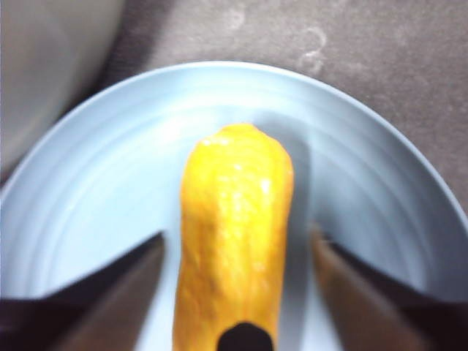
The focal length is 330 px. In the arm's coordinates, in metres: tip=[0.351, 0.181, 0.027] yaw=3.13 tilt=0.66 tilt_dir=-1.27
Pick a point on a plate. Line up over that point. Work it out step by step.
Plate: at (95, 188)
Where the gripper would land: (239, 238)
Offset right in the image ≈ -0.073 m
Offset up in the image ≈ 0.024 m
Image right, in the arm's axes = (cos(yaw), sin(yaw)) = (cos(3.13), sin(3.13)) = (-1.000, 0.012)
Image up, in the arm's axes = (-sin(yaw), cos(yaw)) = (-0.012, -1.000)
Move = offset right * image right + offset up * image up = -0.073 * (-1.000, 0.012) + 0.024 * (-0.012, -1.000) = (0.073, -0.025) m
Goal = tip + move = (0.351, 0.181) + (0.073, -0.025) = (0.424, 0.156) m
Length of the move = sqrt(0.073^2 + (-0.025)^2) = 0.077 m
Lined up before moving (within 0.02 m)? 0.077 >= 0.02, so no
